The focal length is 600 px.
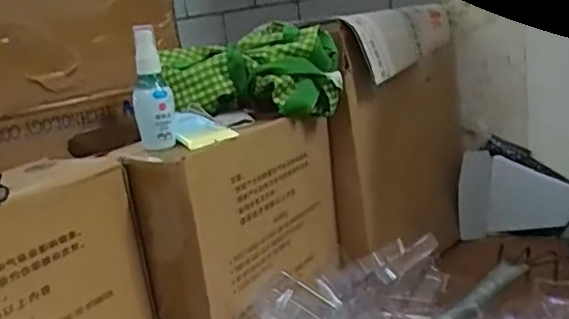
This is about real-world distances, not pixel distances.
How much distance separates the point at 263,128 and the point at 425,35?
360 mm

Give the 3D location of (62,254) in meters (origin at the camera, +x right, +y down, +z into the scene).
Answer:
(-0.190, 0.081, 0.518)

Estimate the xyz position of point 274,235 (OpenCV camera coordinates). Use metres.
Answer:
(-0.011, 0.086, 0.682)

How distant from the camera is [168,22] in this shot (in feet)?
2.790

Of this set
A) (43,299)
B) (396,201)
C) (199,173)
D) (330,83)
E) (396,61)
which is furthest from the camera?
(396,201)

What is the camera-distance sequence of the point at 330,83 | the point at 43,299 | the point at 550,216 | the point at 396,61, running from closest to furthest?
the point at 43,299
the point at 330,83
the point at 396,61
the point at 550,216

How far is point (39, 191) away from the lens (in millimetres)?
503

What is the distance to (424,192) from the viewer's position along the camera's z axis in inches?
36.53

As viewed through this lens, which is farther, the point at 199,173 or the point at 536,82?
the point at 536,82

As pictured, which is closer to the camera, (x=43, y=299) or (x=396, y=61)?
(x=43, y=299)

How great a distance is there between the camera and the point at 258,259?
0.656 meters

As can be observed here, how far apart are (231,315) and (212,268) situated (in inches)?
2.35

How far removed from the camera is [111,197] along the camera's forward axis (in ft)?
1.825

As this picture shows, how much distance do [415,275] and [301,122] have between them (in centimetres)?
22.3

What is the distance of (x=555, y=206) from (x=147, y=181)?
713 millimetres

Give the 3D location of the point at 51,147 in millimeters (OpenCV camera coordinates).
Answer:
(-280, -14, 727)

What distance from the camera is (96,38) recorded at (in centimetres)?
78.3

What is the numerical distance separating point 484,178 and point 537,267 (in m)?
0.195

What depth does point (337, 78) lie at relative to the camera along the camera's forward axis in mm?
718

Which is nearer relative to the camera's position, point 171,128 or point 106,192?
point 106,192

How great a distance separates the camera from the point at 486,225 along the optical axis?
3.306 feet

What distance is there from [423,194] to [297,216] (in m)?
0.285

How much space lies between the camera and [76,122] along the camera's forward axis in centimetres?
76.1
